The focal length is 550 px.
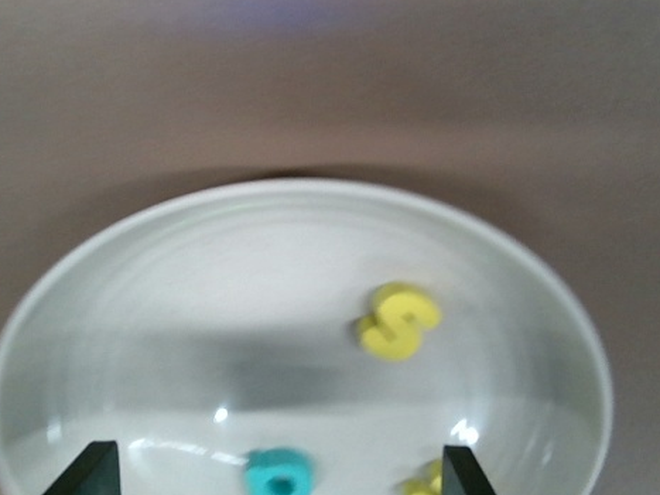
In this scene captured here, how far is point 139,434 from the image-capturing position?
0.638 ft

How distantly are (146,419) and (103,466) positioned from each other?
5.5 cm

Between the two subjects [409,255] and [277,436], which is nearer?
[409,255]

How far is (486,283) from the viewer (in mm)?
165

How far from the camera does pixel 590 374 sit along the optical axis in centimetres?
16.7

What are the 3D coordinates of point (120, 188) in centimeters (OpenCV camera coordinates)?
(-6.2, -1.7, 16.0)

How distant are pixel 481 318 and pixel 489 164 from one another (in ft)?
0.161

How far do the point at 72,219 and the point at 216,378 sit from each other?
7.0 cm

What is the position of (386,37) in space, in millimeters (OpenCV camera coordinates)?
(15, -55, 144)

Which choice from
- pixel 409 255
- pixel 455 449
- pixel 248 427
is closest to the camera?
pixel 455 449

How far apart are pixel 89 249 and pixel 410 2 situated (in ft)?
0.340

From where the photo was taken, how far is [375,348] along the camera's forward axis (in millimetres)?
175

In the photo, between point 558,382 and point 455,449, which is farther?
point 558,382

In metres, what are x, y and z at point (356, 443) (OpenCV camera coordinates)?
(0.010, 0.073, 0.201)

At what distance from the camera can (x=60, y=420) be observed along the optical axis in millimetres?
181

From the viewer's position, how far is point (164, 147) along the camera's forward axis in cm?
15.5

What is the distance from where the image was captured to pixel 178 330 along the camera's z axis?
0.176 metres

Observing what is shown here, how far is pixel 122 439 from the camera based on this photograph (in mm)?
193

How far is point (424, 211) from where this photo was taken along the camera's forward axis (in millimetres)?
140

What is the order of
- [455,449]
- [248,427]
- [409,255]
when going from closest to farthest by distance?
[455,449] → [409,255] → [248,427]

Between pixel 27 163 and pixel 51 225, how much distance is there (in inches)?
0.78

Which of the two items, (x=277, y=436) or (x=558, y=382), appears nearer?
(x=558, y=382)

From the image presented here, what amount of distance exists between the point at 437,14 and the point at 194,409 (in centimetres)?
14.8
